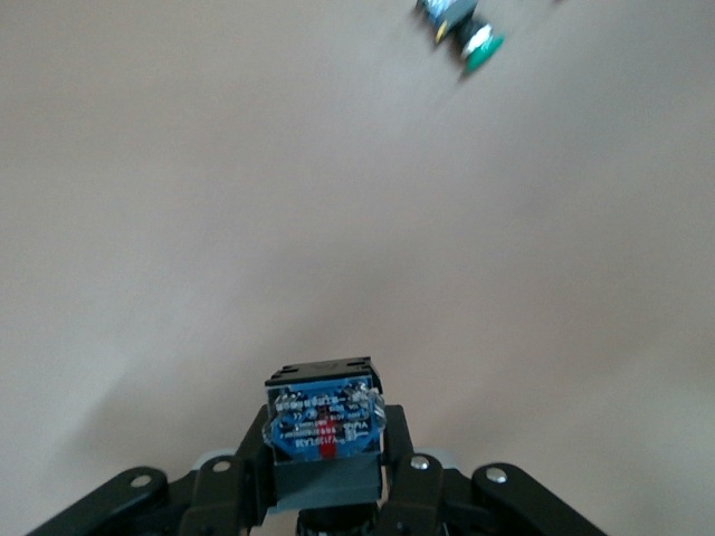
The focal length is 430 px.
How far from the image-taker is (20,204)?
1.354 feet

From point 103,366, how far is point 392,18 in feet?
1.465

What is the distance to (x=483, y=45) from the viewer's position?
1.187ft

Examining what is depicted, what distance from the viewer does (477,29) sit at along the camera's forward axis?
1.185ft

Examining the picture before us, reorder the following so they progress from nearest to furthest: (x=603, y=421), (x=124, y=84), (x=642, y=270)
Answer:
(x=124, y=84)
(x=642, y=270)
(x=603, y=421)

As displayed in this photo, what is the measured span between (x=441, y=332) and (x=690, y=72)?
0.332 m

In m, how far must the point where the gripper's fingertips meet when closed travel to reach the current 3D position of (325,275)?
0.275

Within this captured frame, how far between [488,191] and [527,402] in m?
0.229

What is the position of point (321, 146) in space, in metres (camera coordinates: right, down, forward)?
(-0.037, -0.115, 0.406)

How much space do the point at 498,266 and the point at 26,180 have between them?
1.523ft

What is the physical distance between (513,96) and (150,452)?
52.4cm

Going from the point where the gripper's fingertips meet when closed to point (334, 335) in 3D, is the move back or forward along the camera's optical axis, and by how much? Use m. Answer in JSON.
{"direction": "forward", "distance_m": 0.281}

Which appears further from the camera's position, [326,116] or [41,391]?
[41,391]

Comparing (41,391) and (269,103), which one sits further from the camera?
(41,391)

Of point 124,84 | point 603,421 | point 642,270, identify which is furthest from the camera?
point 603,421

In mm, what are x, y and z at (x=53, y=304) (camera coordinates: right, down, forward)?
(-311, 35, 434)

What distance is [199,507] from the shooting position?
0.095 m

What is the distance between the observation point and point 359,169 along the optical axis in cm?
41.0

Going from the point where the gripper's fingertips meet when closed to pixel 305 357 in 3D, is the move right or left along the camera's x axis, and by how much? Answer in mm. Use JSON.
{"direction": "left", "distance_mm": 46}

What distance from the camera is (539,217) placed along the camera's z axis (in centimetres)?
42.0

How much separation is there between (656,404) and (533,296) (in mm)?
189

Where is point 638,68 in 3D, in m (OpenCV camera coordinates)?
(0.254, -0.184, 0.391)

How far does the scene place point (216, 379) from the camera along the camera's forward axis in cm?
45.4

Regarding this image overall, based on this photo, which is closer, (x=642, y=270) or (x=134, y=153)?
(x=134, y=153)

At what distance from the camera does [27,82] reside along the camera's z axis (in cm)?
39.0

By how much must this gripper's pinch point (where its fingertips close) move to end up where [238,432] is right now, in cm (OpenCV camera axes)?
(-12.1, 11.7, 30.4)

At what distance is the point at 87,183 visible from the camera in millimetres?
410
